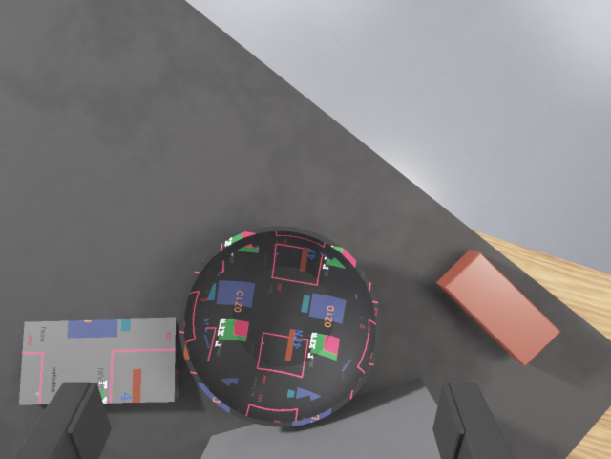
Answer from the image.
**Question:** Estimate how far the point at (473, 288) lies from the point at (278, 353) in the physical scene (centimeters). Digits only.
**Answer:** 13.0

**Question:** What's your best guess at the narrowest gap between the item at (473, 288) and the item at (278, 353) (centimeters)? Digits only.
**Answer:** 4.4

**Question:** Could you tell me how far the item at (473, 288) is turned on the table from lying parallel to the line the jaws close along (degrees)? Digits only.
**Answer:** 44

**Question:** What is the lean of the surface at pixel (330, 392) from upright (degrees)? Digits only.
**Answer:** 35

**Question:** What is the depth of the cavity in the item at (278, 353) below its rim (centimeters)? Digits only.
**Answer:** 2.8

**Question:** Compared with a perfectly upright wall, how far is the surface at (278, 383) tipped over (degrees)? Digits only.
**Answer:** 52

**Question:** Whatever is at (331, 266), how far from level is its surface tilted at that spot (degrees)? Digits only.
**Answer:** 43

